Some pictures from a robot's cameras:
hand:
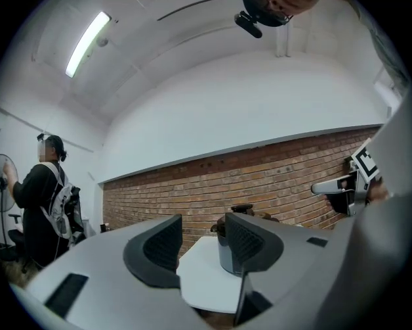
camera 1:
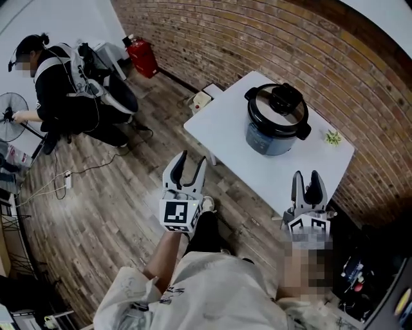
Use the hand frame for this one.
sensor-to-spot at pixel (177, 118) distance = 1009 mm
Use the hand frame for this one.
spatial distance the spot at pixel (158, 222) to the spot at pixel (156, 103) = 1707 mm
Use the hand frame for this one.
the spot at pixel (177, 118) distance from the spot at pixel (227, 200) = 972 mm
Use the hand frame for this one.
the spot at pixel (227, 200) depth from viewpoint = 768 mm
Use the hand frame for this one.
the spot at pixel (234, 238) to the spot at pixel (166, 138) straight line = 1067 mm
